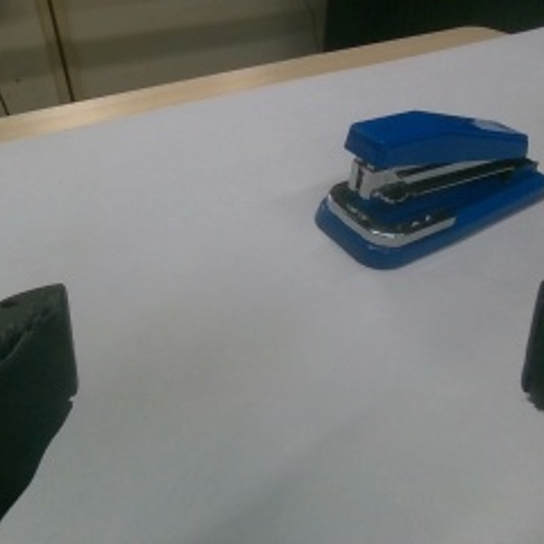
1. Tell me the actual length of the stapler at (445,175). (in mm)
Roughly 113 millimetres
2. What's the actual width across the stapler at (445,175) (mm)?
Roughly 68 millimetres
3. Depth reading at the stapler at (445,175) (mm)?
Roughly 249 millimetres
